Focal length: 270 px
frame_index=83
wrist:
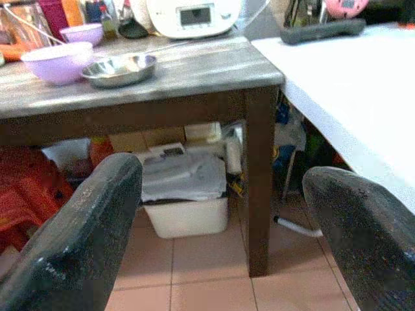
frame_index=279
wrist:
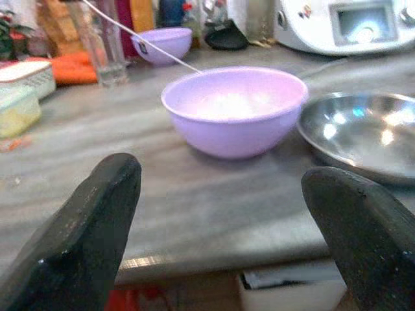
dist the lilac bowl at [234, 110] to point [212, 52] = 38.3 cm.
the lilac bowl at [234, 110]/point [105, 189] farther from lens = The lilac bowl at [234, 110].
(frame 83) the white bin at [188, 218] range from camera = 100.3 cm.
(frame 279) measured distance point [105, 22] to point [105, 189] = 45.4 cm.
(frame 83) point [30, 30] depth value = 76.6 cm.
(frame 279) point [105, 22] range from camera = 43.7 cm.
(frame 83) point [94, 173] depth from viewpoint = 8.1 cm.
